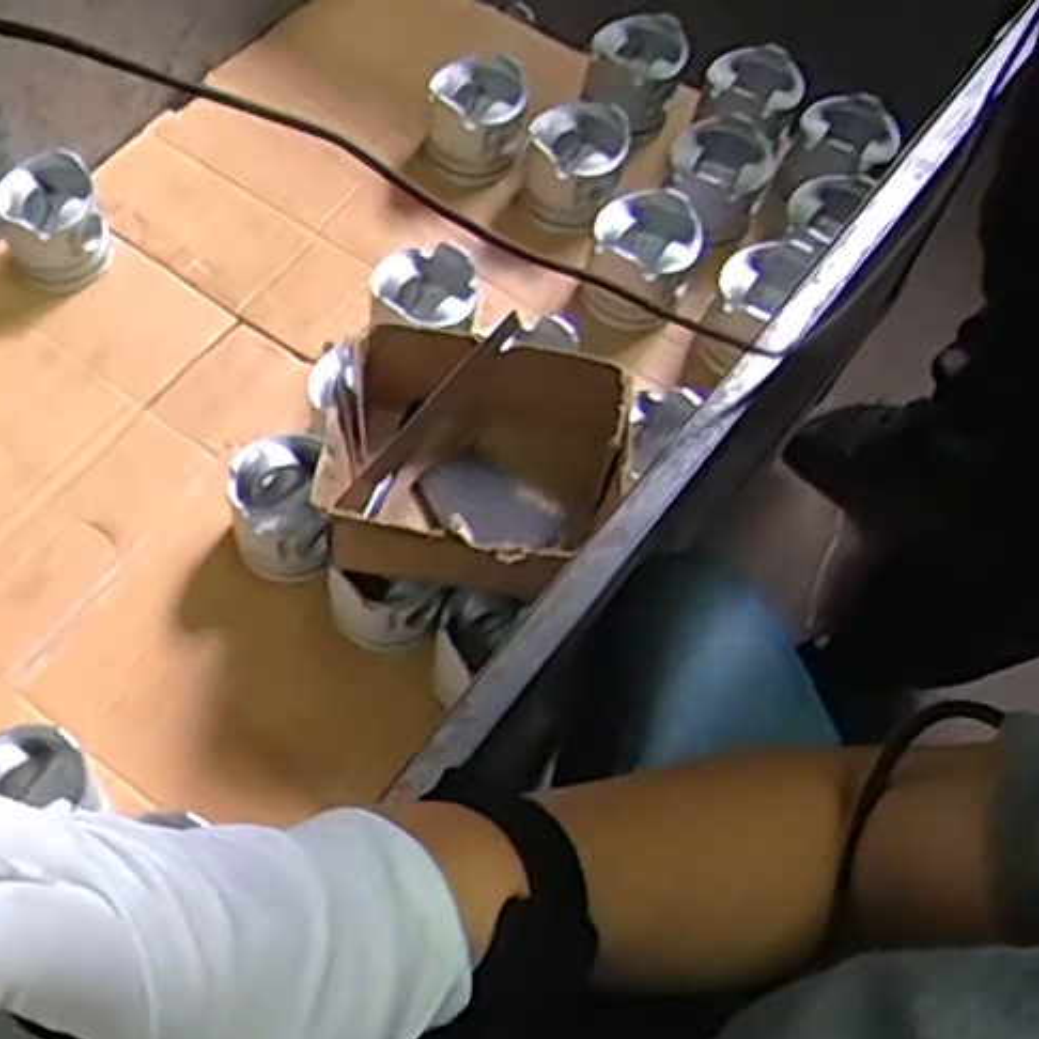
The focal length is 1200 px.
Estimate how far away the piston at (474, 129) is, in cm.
116.8
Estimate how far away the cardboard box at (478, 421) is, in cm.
87.9
